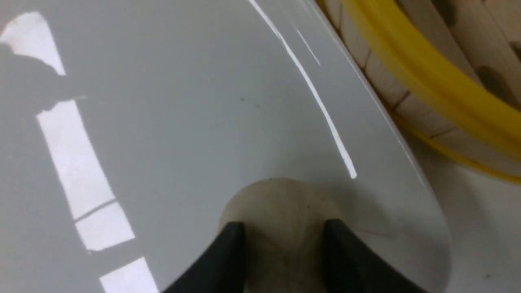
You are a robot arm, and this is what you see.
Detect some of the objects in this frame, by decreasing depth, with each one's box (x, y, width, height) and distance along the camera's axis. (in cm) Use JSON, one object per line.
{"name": "white plate", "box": [0, 0, 451, 293], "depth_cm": 17.9}
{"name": "yellow rimmed bamboo basket", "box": [317, 0, 204, 184], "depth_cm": 10.1}

